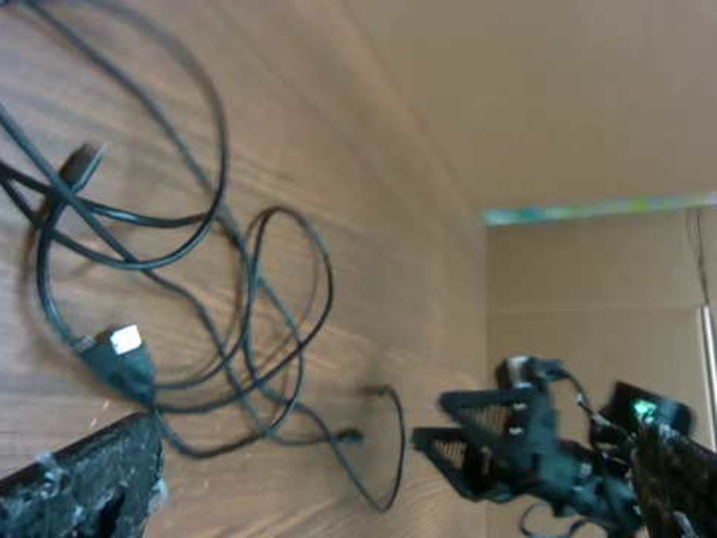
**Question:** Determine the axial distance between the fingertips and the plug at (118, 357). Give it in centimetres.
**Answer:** 15.1 cm.

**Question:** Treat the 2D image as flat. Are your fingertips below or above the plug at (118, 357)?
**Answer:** Below.

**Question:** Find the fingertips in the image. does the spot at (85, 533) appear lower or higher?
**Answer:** Lower.

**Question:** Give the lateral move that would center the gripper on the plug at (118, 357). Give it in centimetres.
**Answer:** Left: 16.0 cm.

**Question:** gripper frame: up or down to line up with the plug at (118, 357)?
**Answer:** Down.

